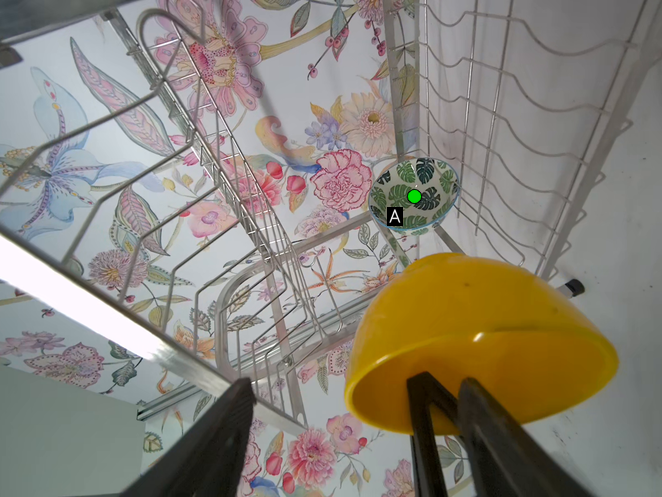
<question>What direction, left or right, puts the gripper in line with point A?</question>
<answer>Right.</answer>
